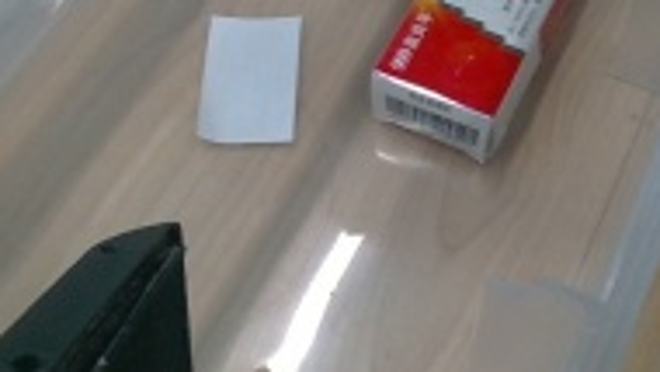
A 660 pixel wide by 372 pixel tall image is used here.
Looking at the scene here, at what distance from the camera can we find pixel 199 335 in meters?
0.223

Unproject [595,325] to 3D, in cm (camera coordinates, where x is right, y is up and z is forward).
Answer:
(7.7, -4.0, 21.2)

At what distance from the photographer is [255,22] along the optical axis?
0.903 feet

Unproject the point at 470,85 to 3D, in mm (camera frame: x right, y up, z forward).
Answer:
(42, 30, 223)

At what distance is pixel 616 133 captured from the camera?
24.2 centimetres

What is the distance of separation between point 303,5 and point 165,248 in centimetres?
20.0

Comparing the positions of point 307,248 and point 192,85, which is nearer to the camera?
point 307,248

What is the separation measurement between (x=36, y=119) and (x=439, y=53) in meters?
0.140

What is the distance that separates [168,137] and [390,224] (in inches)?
3.21

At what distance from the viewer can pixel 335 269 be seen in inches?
8.98

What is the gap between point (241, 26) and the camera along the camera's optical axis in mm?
275

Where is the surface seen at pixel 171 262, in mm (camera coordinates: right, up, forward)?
(-19, -9, 93)

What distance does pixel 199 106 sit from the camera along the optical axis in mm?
261

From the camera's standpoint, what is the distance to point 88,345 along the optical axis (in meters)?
0.073

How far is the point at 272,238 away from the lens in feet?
0.772

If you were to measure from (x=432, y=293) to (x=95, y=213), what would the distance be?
11.1 cm

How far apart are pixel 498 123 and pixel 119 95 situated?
0.131 metres

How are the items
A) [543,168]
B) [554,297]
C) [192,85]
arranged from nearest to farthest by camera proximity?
[554,297], [543,168], [192,85]

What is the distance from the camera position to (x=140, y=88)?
0.880ft

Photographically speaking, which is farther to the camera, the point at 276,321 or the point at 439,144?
the point at 439,144

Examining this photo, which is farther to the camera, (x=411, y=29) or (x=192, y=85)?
(x=192, y=85)

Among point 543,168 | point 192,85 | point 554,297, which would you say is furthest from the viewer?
point 192,85

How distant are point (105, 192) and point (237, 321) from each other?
6.4 centimetres
